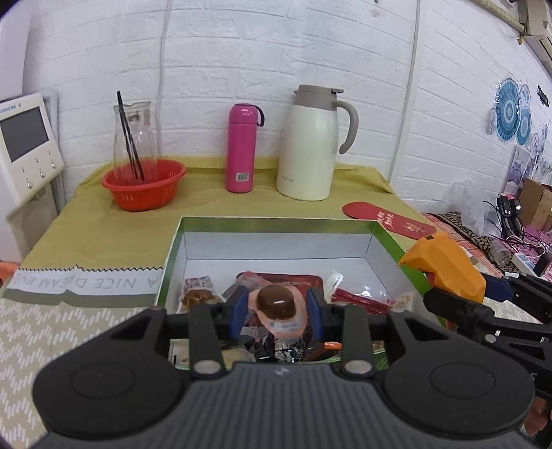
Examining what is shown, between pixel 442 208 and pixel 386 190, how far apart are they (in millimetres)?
403

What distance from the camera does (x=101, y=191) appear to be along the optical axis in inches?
19.33

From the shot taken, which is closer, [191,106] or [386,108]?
[191,106]

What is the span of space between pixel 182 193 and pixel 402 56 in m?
0.705

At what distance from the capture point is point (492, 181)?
92.7cm

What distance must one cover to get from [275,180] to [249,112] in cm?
19.0

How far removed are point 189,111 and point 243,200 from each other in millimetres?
251

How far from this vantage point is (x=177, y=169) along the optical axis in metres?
0.511

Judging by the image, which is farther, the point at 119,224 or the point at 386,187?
the point at 386,187

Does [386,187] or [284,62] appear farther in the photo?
[386,187]

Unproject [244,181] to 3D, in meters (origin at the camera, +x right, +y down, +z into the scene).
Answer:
(-0.091, -0.107, 0.567)

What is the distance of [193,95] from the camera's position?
505 millimetres

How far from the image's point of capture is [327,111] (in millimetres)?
500

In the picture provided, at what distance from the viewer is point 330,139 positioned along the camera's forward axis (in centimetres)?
52.9

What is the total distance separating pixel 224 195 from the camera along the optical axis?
1.835ft

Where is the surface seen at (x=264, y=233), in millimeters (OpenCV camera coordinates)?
(-27, 6, 340)

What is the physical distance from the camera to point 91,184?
499 millimetres
